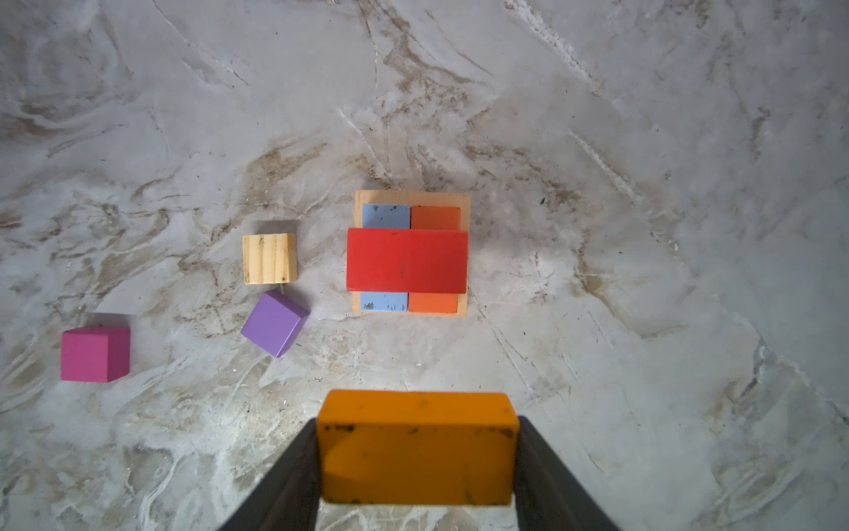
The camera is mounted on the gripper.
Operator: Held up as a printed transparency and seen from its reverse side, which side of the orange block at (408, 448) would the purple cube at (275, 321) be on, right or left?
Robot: right
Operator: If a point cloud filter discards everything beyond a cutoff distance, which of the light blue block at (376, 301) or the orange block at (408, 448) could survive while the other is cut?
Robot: the orange block
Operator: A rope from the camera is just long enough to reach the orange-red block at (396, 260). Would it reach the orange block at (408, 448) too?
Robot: yes
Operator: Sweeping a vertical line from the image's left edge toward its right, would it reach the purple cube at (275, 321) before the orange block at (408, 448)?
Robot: yes
